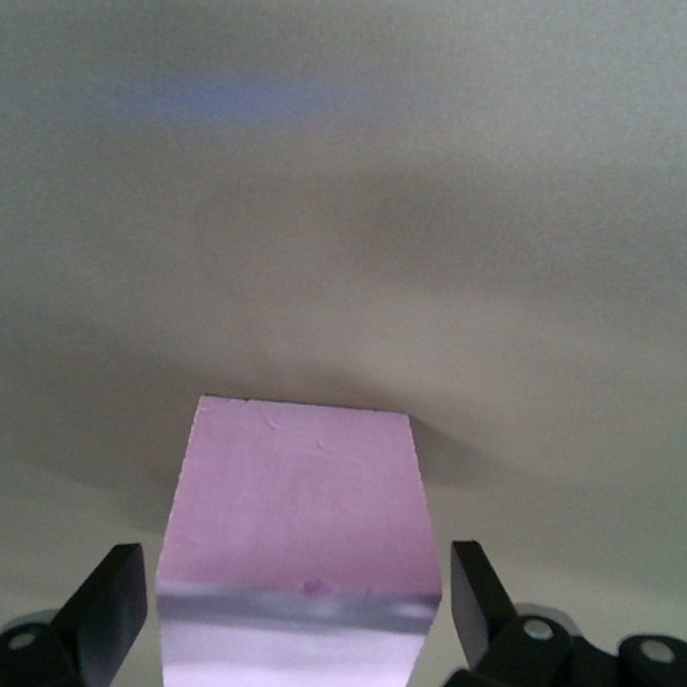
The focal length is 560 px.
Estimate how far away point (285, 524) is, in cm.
12.7
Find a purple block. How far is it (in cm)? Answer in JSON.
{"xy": [298, 585], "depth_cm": 11.5}
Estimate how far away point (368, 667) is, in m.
0.130
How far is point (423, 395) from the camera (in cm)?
16.1
